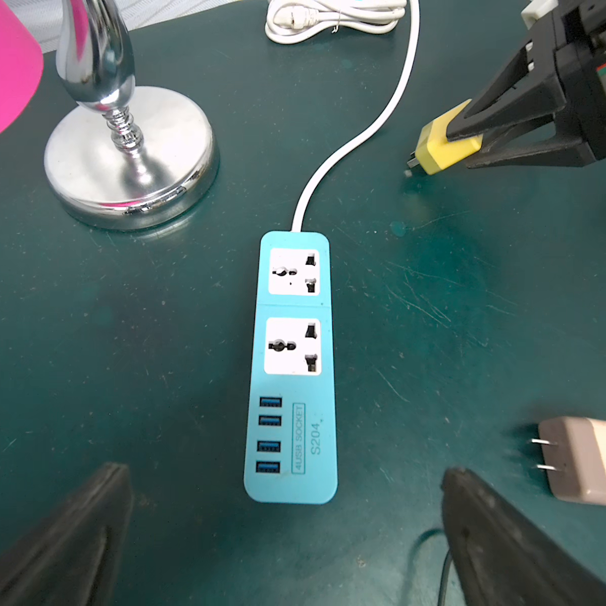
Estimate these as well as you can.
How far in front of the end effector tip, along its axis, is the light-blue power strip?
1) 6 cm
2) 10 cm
2)
